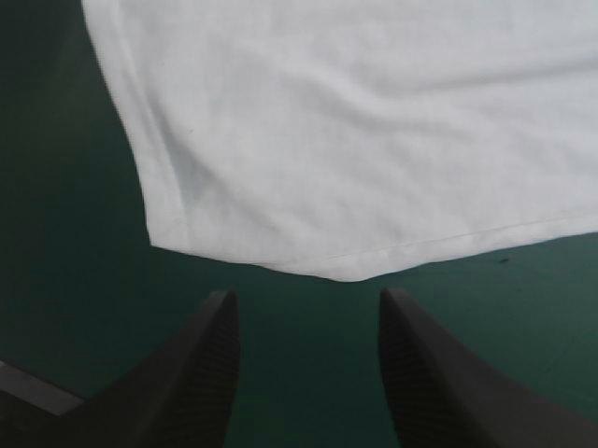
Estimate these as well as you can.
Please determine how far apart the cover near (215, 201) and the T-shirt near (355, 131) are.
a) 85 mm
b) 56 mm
a
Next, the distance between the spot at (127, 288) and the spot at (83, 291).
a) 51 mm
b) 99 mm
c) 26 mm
c
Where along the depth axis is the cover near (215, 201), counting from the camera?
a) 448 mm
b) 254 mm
b
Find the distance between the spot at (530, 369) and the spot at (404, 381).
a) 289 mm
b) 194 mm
b
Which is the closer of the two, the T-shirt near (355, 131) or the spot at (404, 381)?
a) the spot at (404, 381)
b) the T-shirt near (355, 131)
a
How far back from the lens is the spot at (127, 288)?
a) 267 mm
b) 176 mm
a
